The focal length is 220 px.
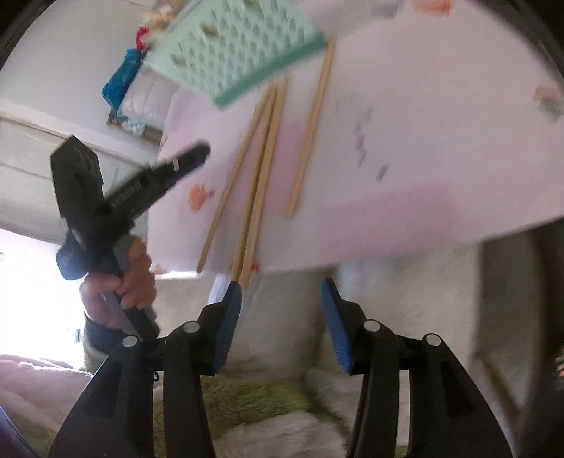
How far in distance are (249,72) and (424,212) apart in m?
0.248

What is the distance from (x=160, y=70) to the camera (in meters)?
0.185

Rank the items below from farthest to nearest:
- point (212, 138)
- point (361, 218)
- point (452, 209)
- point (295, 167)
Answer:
point (212, 138) > point (295, 167) > point (361, 218) > point (452, 209)

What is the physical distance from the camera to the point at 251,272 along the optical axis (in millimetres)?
172

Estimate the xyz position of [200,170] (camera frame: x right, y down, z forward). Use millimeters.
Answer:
(-105, -83, 265)

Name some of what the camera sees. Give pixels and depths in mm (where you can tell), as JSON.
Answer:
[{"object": "chopsticks", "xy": [267, 155], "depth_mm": 190}, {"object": "holder", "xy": [232, 46]}]

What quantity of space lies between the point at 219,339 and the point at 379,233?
0.343ft

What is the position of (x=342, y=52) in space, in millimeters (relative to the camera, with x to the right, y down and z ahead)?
(68, -193, 165)

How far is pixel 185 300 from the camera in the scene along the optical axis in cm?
109.0

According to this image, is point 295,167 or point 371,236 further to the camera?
point 295,167

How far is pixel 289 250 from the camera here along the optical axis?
0.520 feet

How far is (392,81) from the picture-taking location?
0.129m

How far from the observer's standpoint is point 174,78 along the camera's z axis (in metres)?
0.204

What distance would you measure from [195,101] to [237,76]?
0.668 feet

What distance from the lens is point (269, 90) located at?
8.59 inches

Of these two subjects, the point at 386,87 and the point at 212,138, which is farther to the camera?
the point at 212,138

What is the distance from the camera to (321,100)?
168mm
